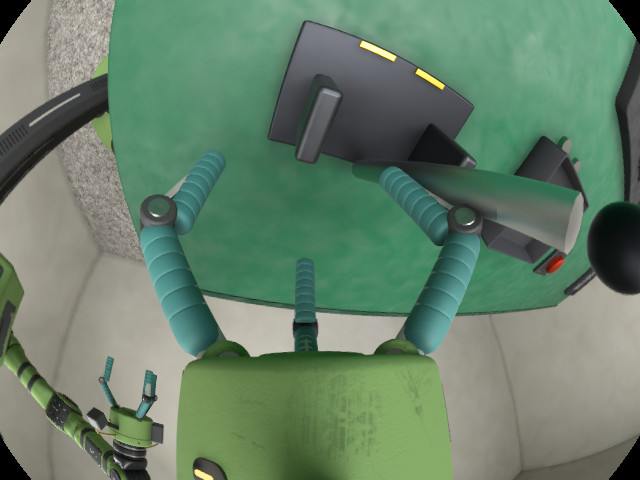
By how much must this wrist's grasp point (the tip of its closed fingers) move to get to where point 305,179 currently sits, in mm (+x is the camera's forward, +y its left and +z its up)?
(105, 8, 43)

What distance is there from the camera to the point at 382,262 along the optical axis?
353 millimetres

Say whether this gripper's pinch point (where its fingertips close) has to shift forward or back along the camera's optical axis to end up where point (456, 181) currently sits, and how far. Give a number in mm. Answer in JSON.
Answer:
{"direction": "back", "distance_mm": 55}

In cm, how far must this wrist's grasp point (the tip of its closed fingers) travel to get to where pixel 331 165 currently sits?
11.0

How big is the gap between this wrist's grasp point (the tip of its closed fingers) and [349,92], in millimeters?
105

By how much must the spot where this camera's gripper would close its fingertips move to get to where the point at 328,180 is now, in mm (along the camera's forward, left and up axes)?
(107, -16, 42)

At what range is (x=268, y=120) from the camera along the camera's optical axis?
18.1 cm

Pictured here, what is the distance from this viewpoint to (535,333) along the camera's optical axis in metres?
1.83

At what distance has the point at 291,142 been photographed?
18.6 centimetres

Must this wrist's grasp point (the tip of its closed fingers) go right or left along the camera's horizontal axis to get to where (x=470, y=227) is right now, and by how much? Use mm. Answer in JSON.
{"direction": "right", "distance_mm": 58}

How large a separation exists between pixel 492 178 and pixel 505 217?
14 millimetres

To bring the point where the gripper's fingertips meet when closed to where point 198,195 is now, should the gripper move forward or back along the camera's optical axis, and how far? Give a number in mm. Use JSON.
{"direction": "back", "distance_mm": 50}

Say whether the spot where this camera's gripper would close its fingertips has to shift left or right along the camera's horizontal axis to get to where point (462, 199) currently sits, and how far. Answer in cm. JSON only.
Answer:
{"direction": "right", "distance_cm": 6.0}

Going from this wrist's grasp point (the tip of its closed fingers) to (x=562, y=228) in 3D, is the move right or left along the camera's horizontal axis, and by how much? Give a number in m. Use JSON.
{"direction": "right", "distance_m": 0.068}

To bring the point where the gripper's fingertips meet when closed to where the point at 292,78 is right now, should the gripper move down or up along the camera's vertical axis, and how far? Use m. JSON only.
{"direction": "up", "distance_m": 0.104}

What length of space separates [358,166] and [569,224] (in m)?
0.15

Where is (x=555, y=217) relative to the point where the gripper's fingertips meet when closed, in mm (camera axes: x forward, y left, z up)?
(-93, -68, -15)

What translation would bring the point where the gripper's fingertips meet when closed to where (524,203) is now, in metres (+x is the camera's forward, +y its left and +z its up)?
(-0.083, -0.065, -0.011)

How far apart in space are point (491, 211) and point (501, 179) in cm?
1.1

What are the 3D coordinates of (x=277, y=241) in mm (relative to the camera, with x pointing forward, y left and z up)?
(304, 58, -2)
